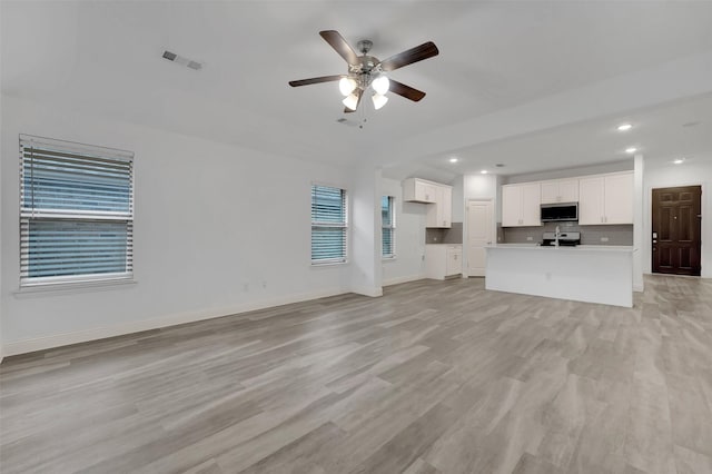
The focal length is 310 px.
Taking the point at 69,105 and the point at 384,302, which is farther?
the point at 384,302

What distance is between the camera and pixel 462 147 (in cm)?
457

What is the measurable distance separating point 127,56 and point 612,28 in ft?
13.8

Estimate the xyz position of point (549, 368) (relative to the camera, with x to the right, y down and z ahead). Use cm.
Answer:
(174, 119, 275)

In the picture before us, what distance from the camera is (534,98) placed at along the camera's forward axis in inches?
147

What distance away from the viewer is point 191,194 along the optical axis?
4191 mm

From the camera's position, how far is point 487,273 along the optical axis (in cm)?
658

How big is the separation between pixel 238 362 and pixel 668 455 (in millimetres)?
3091

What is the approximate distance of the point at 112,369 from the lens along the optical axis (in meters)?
2.76

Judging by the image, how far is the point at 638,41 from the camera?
267cm

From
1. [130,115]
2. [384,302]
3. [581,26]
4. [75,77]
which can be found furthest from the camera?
[384,302]

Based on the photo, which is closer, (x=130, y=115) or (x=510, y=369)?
(x=510, y=369)

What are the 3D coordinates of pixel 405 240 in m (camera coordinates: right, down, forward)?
(1.24, 0.10, 7.67)

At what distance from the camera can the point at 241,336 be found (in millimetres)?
3623

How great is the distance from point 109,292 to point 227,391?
2301 mm

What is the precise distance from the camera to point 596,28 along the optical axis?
2494mm

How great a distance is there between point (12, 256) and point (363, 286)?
4.79 meters

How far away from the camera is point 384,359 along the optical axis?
116 inches

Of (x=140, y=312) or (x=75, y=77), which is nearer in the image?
(x=75, y=77)

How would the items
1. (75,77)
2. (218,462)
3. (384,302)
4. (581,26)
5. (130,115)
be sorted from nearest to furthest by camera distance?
(218,462) → (581,26) → (75,77) → (130,115) → (384,302)

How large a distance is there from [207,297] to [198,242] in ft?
2.65

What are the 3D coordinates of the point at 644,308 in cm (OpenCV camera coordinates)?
(453, 113, 479)

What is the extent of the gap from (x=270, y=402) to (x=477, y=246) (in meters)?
7.52
